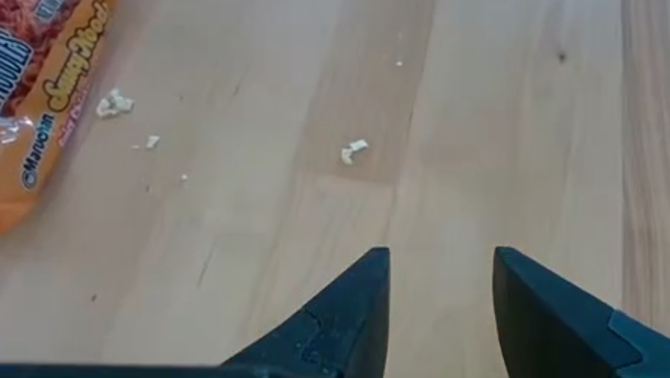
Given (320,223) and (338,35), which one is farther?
(338,35)

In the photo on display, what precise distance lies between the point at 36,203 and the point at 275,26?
5.15 inches

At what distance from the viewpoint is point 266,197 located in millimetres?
209

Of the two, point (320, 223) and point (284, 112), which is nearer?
point (320, 223)

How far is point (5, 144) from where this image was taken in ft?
0.644

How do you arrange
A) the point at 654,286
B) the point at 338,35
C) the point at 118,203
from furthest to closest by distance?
the point at 338,35
the point at 118,203
the point at 654,286

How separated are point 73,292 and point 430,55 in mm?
182

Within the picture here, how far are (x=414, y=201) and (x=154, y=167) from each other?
0.112 m

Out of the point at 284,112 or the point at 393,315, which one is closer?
the point at 393,315

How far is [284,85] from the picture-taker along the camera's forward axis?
0.232 metres

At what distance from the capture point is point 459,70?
0.742 feet

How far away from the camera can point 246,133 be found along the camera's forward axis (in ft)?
0.730

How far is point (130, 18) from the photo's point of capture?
256mm

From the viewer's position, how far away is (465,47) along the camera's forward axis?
9.10 inches

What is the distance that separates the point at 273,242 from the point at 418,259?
5.8 cm

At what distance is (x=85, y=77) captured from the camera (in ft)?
0.760

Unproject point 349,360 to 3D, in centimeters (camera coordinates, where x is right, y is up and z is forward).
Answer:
(0.2, -2.2, 6.2)

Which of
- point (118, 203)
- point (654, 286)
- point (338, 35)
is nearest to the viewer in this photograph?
point (654, 286)

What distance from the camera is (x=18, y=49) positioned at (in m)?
0.209

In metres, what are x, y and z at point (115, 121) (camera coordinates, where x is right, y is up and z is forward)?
(-0.098, 0.030, 0.231)

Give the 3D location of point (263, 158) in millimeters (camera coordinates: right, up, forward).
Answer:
(-30, 13, 217)

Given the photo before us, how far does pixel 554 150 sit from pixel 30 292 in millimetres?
220

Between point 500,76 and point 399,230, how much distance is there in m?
0.091
